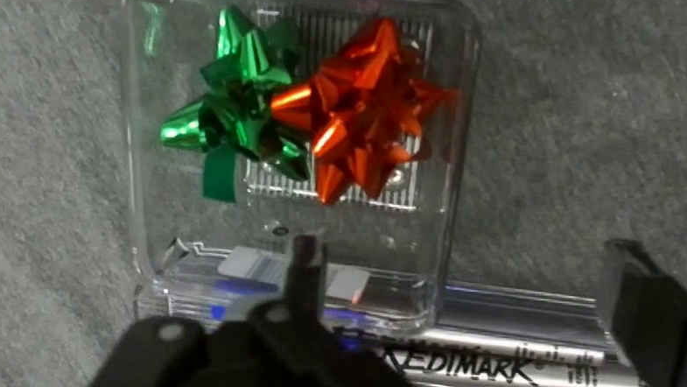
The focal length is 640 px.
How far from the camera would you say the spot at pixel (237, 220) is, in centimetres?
about 29.3 cm
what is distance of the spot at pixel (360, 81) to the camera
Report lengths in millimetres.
about 222 mm
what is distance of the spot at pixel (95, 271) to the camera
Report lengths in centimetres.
about 32.8 cm
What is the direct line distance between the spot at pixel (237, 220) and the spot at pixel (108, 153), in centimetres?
about 6.8 cm
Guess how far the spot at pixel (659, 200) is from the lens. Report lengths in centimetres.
about 24.6 cm
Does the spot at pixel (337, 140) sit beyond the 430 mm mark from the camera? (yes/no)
no
